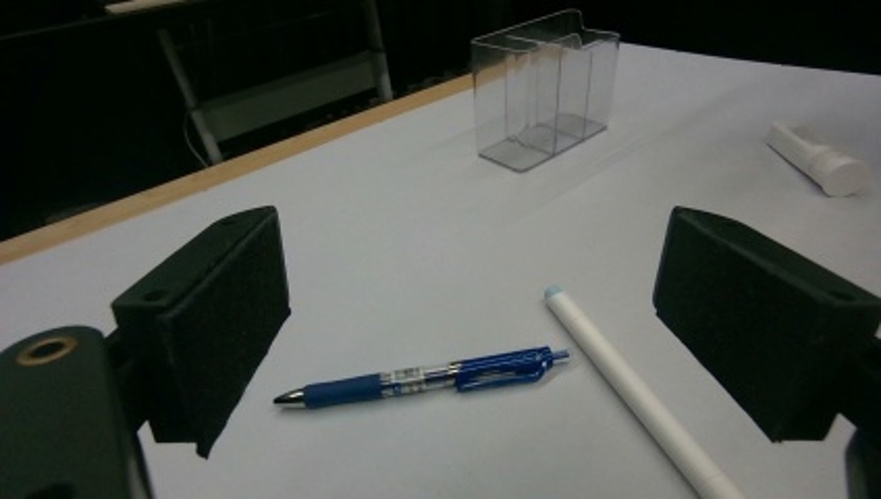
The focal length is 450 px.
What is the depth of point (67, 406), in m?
0.051
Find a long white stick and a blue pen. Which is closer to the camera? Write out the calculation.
Long white stick: pixel (686, 454), depth ≈ 17.8 cm
Blue pen: pixel (512, 369), depth ≈ 22.5 cm
Comparison: 17.8 < 22.5
Closer: long white stick
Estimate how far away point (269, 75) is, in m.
2.089
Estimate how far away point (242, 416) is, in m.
0.227
